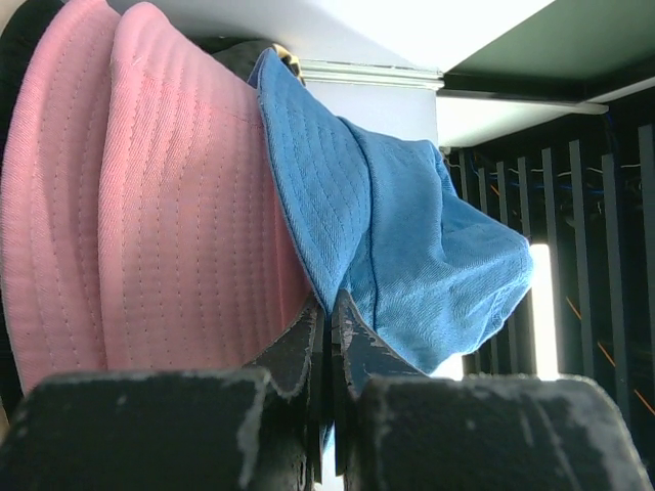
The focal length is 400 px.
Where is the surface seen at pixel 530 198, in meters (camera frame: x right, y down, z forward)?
(1.023, -0.238, 2.066)

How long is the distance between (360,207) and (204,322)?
7.6 centimetres

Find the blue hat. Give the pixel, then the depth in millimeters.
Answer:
[409,235], 174 millimeters

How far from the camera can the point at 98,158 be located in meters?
0.14

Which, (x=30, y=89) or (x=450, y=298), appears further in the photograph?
(x=450, y=298)

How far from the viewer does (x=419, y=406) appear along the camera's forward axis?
0.109 feet

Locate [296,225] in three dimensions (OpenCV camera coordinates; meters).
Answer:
(-0.013, -0.007, 0.138)

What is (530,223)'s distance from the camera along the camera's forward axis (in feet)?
6.86

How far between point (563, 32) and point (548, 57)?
161mm

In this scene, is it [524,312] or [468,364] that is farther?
[468,364]

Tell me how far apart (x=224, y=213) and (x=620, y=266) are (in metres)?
1.96

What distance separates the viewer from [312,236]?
0.459 feet

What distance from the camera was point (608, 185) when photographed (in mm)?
1657

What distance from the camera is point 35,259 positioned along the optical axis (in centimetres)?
13.4

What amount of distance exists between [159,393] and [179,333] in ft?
0.40

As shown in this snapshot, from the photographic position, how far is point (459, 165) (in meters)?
2.51

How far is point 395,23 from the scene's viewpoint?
0.66m

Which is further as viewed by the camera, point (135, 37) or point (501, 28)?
point (501, 28)
